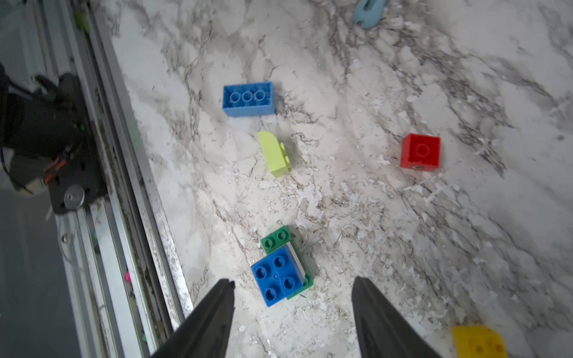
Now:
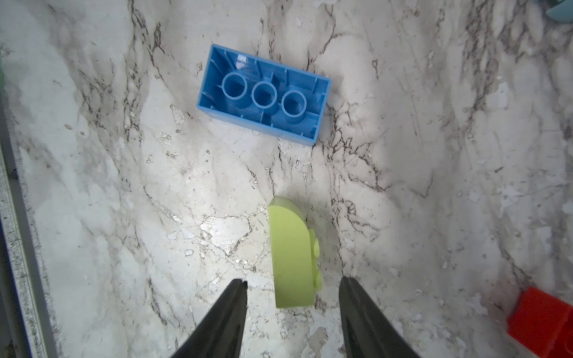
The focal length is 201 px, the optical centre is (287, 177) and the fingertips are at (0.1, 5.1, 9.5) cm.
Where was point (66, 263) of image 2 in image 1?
[173, 205]
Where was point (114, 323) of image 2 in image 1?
[200, 228]
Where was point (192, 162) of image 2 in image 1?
[223, 140]
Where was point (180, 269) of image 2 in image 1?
[227, 191]
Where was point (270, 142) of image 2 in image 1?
[256, 120]
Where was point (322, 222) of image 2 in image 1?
[289, 144]
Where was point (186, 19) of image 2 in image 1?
[210, 84]
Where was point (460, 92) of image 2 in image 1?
[336, 69]
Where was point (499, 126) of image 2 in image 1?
[360, 76]
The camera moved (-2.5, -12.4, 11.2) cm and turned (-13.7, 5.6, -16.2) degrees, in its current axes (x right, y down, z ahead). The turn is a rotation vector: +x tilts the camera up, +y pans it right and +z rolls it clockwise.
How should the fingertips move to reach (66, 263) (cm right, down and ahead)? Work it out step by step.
Match in image 1: (173, 205)
Lens distortion: small
Corrected for the turn = (173, 205) rotated by (13.7, -5.6, 16.2) degrees = (147, 119)
Parallax in y = 119 - 263 = -144 px
Pixels from centre = 119 - 177 = -58 px
Depth = (focal length · move down - pixels from centre · move ahead) / parallax = (201 · (-12.4) - (-58) · 11.2) / (-144) = (-2492.4 - (-649.6)) / (-144) = -1842.8 / (-144) = 12.8 cm
Right of the camera ≈ -14.2 cm
Down from the camera ≈ 5.1 cm
From the fingertips = (right, down, depth) - fingertips = (-14.2, 5.1, 12.8) - (0.1, 5.1, 9.5) = (-14.3, 0.0, 3.3) cm
Between the fingers? no
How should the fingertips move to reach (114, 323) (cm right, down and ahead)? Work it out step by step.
Match in image 1: (200, 228)
Lens distortion: small
Corrected for the turn = (200, 228) rotated by (13.7, -5.6, 16.2) degrees = (173, 151)
Parallax in y = 151 - 323 = -172 px
Pixels from centre = 151 - 177 = -26 px
Depth = (focal length · move down - pixels from centre · move ahead) / parallax = (201 · (-12.4) - (-26) · 11.2) / (-172) = (-2492.4 - (-291.2)) / (-172) = -2201.2 / (-172) = 12.8 cm
Right of the camera ≈ -11.1 cm
Down from the camera ≈ 8.7 cm
From the fingertips = (right, down, depth) - fingertips = (-11.1, 8.7, 12.8) - (0.1, 5.1, 9.5) = (-11.2, 3.6, 3.3) cm
Between the fingers? no
